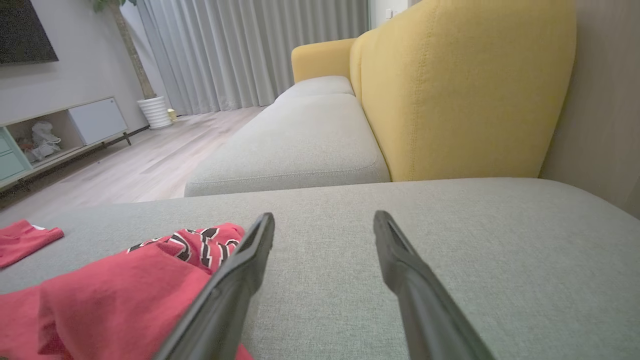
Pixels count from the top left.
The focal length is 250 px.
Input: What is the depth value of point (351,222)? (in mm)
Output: Point (351,222) sits about 334 mm away.
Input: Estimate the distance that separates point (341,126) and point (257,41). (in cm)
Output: Just about 323.1 cm.
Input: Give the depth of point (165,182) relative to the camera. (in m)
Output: 1.566 m from the camera.
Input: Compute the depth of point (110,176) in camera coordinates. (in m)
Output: About 1.806 m.
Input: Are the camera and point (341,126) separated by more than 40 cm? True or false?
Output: True
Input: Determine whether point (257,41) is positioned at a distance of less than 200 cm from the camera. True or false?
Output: False
